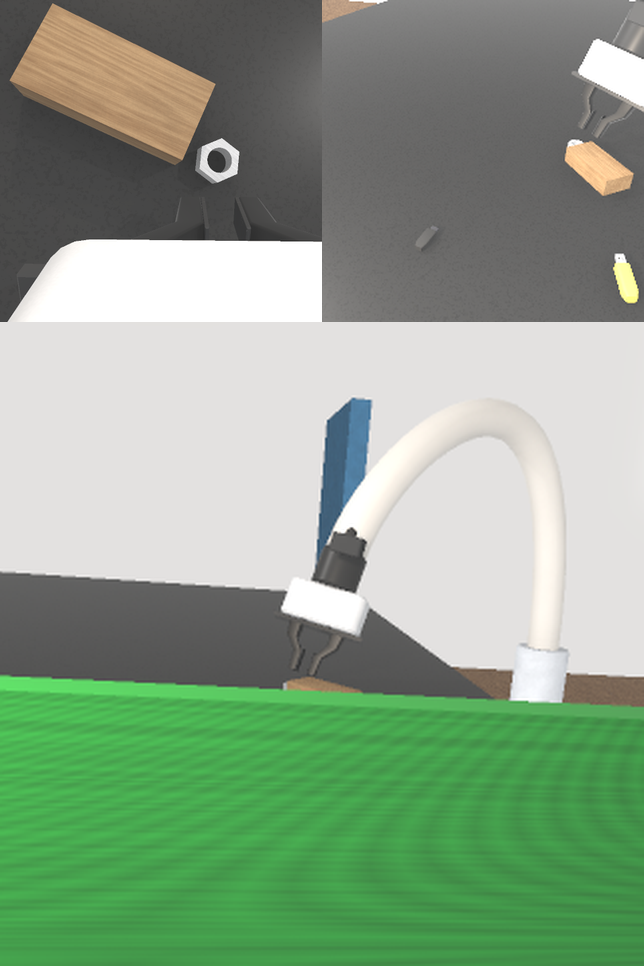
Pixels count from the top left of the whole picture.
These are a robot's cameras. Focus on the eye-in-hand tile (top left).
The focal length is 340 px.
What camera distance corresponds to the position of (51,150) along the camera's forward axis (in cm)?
16.8

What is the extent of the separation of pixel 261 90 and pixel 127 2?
3.36 inches

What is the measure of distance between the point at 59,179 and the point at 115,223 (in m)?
0.034

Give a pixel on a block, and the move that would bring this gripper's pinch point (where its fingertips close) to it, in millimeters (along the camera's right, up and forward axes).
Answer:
(112, 85), offset (-48, 56, -1)

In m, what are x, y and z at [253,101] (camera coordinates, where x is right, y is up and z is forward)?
(0.050, 0.032, 0.183)

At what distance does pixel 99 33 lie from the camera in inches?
6.11

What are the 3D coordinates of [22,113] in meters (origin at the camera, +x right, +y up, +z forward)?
(-0.067, 0.023, 0.169)

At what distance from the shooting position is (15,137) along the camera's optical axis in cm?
16.7

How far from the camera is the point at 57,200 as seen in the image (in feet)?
0.545

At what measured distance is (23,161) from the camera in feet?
0.545

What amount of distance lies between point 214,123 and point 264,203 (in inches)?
1.96

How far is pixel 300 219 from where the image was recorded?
0.179 metres

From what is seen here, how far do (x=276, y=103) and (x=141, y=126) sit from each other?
81 millimetres

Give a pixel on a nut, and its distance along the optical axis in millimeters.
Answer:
(227, 155), 172 millimeters

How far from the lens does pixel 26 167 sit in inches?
6.54

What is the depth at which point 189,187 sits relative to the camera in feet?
0.571
